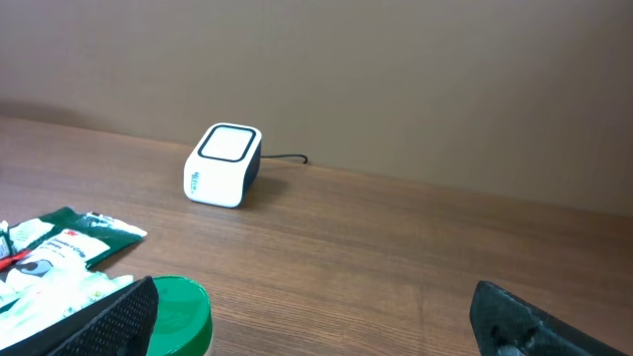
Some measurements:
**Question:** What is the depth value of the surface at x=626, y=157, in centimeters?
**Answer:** about 54.4 cm

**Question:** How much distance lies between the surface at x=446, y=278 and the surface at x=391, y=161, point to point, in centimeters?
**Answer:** about 27.3 cm

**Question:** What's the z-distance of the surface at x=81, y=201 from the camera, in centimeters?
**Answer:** about 44.8 cm

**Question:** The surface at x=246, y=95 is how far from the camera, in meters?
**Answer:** about 0.609 m

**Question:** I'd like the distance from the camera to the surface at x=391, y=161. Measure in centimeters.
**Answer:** about 61.6 cm

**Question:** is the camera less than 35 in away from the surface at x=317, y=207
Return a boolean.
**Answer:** true

